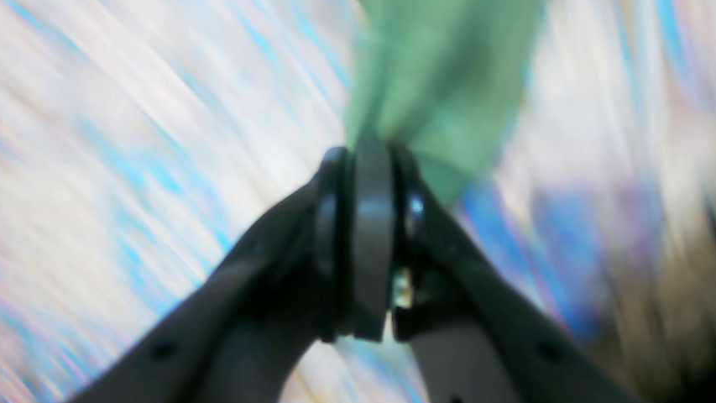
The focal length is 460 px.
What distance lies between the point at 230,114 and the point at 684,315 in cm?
20.9

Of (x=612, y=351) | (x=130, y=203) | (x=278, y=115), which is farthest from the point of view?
(x=130, y=203)

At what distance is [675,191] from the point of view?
161 mm

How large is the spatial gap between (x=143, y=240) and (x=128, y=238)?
1.2 cm

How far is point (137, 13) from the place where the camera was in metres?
0.228

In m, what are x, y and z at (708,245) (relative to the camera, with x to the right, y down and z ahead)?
(0.126, 0.016, 0.161)

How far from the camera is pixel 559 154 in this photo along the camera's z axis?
17.3cm

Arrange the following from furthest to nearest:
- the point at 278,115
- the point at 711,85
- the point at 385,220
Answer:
the point at 278,115
the point at 711,85
the point at 385,220

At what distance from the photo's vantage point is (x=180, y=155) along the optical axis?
0.237 meters

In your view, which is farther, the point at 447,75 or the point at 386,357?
the point at 386,357

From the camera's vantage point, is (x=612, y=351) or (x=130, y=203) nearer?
(x=612, y=351)

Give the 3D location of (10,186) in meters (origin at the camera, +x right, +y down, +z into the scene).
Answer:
(-0.220, -0.009, 0.290)

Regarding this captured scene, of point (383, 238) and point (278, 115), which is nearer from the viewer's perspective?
point (383, 238)

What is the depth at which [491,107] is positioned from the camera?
173 millimetres

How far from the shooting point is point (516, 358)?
0.061 metres

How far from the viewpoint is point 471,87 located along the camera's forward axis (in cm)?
17.1

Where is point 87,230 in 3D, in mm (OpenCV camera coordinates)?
(-161, 17, 273)

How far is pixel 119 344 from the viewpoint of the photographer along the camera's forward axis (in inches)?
11.10

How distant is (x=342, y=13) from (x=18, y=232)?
0.259 metres

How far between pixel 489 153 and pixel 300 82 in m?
0.088

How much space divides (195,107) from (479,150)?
139 mm

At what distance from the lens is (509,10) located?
162mm

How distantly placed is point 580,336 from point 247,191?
0.533 feet
